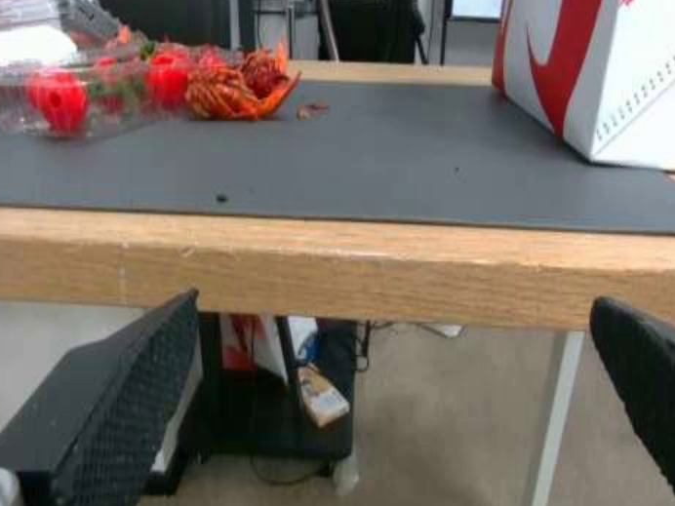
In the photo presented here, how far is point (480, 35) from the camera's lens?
266.8 cm

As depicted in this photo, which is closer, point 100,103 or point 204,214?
point 204,214

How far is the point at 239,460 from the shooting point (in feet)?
3.981

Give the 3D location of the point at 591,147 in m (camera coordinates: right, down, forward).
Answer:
(0.150, -0.046, 0.276)

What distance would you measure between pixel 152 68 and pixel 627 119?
314 mm

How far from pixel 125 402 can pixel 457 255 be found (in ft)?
0.421

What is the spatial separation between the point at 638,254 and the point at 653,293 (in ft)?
0.047

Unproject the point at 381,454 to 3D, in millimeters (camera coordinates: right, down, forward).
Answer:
(120, 400, 1231)

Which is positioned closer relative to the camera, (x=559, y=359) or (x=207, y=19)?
(x=207, y=19)

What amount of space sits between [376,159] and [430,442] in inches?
43.10

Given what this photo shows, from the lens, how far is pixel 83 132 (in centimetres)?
31.8

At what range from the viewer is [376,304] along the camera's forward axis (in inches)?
7.33

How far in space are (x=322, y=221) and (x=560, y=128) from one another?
8.04 inches

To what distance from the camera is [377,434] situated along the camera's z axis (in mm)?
1289

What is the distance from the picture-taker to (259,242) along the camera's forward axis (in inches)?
7.51

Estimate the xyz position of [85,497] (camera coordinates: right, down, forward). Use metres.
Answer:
(-0.039, 0.028, 0.073)

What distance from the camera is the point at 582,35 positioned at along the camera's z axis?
0.960ft

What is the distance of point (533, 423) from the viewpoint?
4.336 ft

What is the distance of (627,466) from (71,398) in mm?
1427

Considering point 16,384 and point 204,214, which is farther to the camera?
point 16,384

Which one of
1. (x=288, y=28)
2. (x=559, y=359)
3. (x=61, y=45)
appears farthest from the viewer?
(x=288, y=28)

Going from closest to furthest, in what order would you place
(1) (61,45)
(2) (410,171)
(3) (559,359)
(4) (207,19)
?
(2) (410,171) → (1) (61,45) → (4) (207,19) → (3) (559,359)

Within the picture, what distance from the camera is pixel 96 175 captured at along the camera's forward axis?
25.8 centimetres
